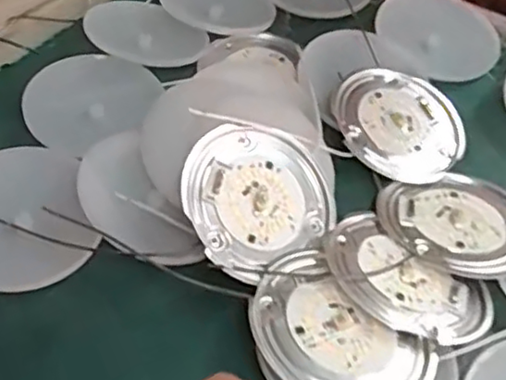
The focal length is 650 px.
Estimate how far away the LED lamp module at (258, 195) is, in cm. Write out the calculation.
Edges: (209, 131), (296, 250)
True size ~ 9.8 cm
Size in pixels = sqrt((296 - 209)**2 + (250 - 131)**2) = 147 px
Distance = focal length * true size / size in pixels = 650 * 9.8 / 147 = 43.3 cm
